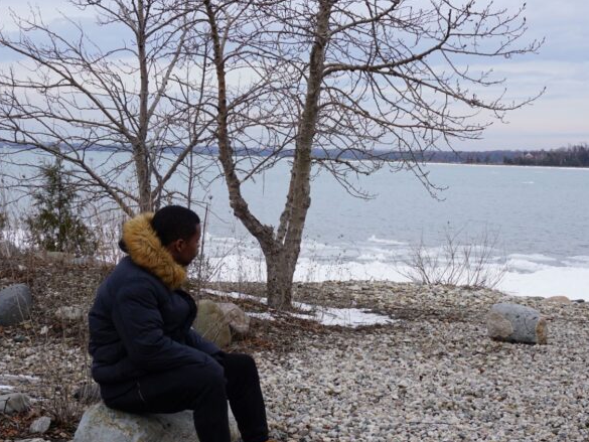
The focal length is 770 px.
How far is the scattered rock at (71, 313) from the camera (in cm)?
842.2
